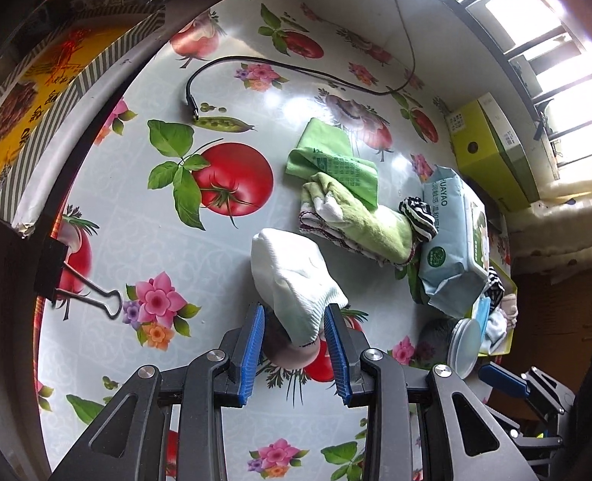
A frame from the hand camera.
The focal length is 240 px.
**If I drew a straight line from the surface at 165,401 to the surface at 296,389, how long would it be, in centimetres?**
14.1 cm

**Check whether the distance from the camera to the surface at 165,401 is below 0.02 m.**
no

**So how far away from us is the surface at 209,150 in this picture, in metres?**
0.181 m

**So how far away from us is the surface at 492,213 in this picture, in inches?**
14.9 in

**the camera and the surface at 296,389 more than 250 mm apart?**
no

